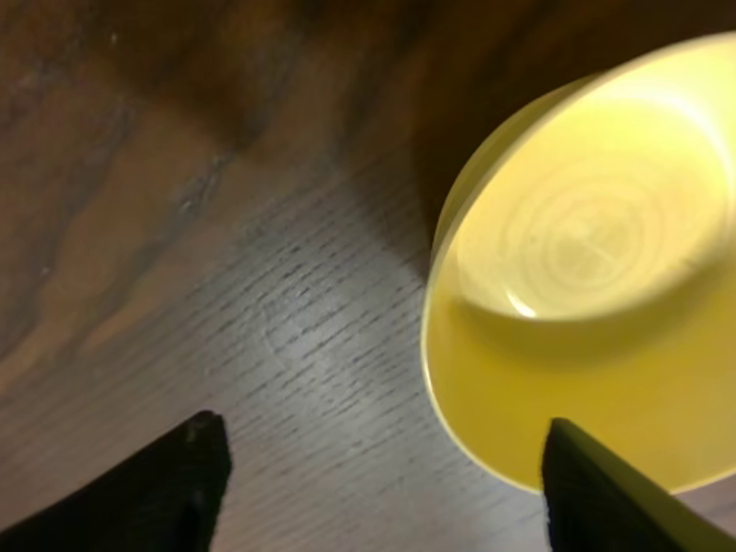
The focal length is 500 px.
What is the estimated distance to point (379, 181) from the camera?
14.1 centimetres

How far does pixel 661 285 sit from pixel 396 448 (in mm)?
108

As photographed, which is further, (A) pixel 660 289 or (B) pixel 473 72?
(A) pixel 660 289

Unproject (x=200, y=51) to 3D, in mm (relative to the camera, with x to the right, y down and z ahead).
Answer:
(-42, -56, 123)

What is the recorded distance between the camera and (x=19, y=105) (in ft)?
0.415

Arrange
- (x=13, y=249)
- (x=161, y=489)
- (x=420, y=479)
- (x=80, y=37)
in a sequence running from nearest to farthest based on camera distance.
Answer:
(x=161, y=489), (x=80, y=37), (x=13, y=249), (x=420, y=479)

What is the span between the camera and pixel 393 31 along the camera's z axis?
0.124 m

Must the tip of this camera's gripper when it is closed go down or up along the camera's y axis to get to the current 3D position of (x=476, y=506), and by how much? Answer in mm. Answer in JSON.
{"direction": "down", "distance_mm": 61}

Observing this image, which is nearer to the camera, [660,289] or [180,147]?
[180,147]

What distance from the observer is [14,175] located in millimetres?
134

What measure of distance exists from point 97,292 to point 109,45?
70mm

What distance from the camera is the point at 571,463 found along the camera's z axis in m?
0.080

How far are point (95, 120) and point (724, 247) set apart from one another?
18.3cm

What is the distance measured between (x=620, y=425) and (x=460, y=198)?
0.086m

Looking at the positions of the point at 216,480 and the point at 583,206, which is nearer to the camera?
the point at 216,480

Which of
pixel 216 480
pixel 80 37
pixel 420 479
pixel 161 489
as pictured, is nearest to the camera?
pixel 161 489

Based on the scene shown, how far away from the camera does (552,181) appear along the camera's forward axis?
0.141 meters

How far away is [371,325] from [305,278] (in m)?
0.027

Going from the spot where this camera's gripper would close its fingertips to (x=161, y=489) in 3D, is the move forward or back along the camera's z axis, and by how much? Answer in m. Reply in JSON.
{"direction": "back", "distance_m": 0.023}

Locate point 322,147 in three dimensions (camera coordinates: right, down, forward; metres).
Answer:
(-0.012, -0.035, 0.136)

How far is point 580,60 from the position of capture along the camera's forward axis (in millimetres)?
129

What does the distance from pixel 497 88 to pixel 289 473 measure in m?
0.151

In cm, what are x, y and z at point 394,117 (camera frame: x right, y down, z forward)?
(0.7, -4.3, 13.3)

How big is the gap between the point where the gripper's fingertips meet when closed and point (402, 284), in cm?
6.9

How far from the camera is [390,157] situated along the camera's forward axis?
0.452ft

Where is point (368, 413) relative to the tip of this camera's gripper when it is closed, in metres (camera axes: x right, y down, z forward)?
(-0.002, 0.015, 0.083)

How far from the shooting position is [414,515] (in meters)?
0.203
